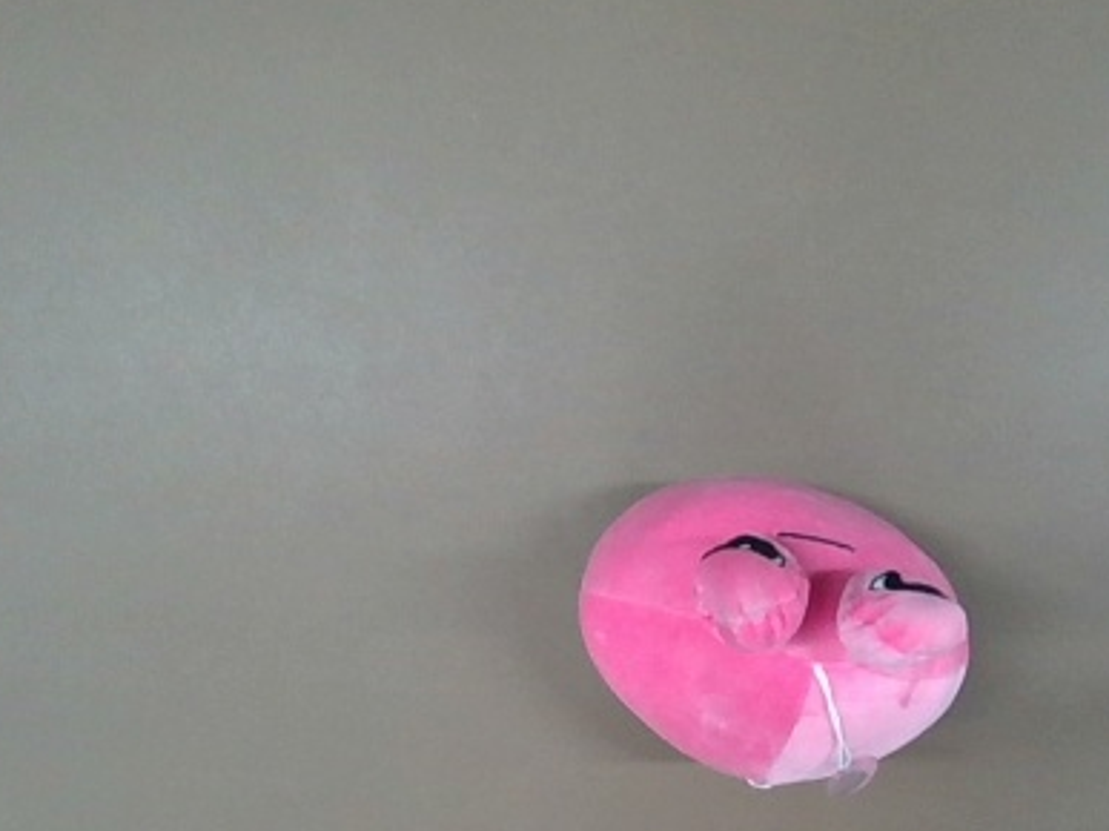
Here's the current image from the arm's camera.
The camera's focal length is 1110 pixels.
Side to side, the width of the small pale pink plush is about 16.3 cm.
